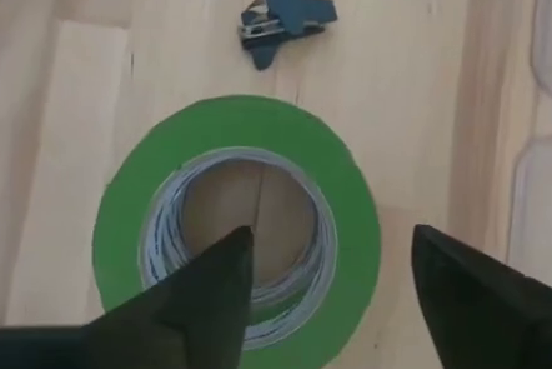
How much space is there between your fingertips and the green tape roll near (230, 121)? roughly 3.3 in
